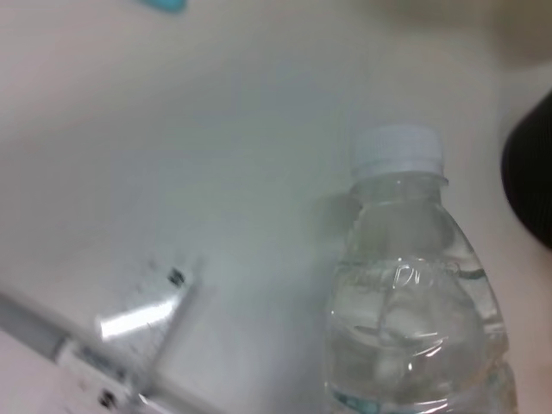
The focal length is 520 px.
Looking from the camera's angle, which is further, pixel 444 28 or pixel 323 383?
pixel 444 28

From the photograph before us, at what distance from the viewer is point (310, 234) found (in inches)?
8.95

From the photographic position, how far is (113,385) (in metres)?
0.19

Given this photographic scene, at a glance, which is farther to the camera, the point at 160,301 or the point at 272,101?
the point at 272,101

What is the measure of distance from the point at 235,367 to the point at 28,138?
0.442ft

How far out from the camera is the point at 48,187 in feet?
0.74

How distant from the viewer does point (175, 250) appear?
0.22 metres

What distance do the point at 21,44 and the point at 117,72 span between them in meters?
0.05

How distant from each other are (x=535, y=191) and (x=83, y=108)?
20.0 centimetres

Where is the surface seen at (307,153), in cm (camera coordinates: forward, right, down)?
(23.9, 1.2, -2.5)

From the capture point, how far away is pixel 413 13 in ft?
0.87

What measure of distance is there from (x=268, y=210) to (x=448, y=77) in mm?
112

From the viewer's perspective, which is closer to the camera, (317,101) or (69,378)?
(69,378)

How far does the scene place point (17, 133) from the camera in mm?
232

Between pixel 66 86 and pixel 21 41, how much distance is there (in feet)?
0.11

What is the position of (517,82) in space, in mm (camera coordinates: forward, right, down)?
(258, 115, -62)

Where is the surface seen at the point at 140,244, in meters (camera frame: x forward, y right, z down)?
(0.221, -0.060, 0.015)

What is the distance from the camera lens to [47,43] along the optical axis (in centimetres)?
24.7

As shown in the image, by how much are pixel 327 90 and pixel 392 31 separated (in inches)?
1.89

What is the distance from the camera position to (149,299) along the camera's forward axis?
21.3cm

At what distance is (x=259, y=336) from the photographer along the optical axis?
212 millimetres
